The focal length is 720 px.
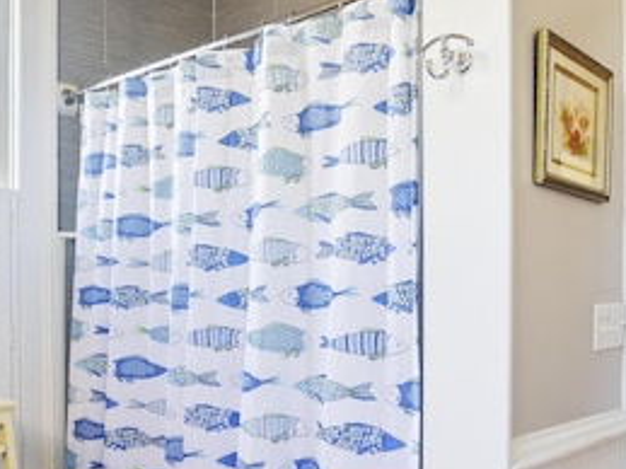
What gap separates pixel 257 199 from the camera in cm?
179

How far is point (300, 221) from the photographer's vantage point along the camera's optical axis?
1.76m

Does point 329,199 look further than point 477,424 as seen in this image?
Yes

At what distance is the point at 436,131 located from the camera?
1.52 m

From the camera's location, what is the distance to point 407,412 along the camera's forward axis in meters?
1.53

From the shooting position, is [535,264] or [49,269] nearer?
[535,264]

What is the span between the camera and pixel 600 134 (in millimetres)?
1846

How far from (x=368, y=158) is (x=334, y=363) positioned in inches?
18.3

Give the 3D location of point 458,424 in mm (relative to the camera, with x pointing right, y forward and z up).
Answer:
(282, 1412, -375)

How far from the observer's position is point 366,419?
1575 mm

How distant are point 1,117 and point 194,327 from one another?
3.38 feet

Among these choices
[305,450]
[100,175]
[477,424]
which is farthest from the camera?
[100,175]

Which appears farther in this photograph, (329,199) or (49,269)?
(49,269)

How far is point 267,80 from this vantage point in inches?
71.5

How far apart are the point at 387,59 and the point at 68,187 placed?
1310mm

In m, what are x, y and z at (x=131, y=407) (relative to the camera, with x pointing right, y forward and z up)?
(-0.55, 2.10, -0.52)

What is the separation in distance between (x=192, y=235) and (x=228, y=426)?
0.53 m

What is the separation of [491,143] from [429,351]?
421 millimetres

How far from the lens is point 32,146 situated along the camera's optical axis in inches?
92.9

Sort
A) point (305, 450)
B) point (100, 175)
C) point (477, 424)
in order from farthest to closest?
point (100, 175) > point (305, 450) > point (477, 424)

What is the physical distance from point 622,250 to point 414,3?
0.86 meters

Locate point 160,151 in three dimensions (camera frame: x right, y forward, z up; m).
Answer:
(-0.45, 2.12, 0.24)

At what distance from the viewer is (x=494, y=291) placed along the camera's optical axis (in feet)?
4.58
